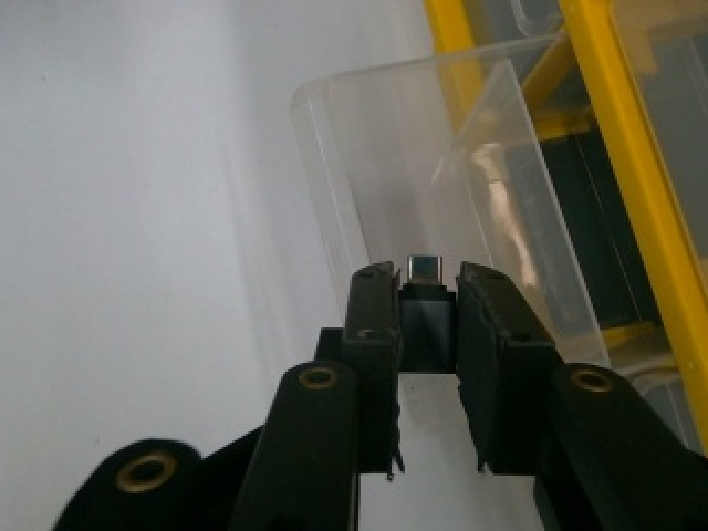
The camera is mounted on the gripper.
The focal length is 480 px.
Between the spot at pixel 235,129 and the spot at pixel 607,408, what's closest to the camera? Answer in a sentence.
Answer: That would be the spot at pixel 607,408.
How far is it from the spot at pixel 651,29 over to the spot at pixel 607,408 in mm? Tell me briefly.
Answer: 142 millimeters
Estimate depth: the spot at pixel 552,149. (Unit: mm) Tell me briefly.
Answer: Roughly 249 millimeters from the viewpoint.
Using depth, how far is the spot at pixel 36,344 from the spot at pixel 633,288 in mm? Answer in a sentence.
Answer: They're about 293 millimeters apart.
Need depth of the spot at pixel 536,169 from the camera. (Unit: mm) Tell me briefly.
Answer: 167 millimeters from the camera.
Is the separation between the spot at pixel 36,344 and the camera under 200 millimeters? (yes/no)
Answer: no
please estimate depth for the spot at pixel 651,29
(Unit: mm) Tell me briefly.
Answer: Somewhere near 147 millimeters.
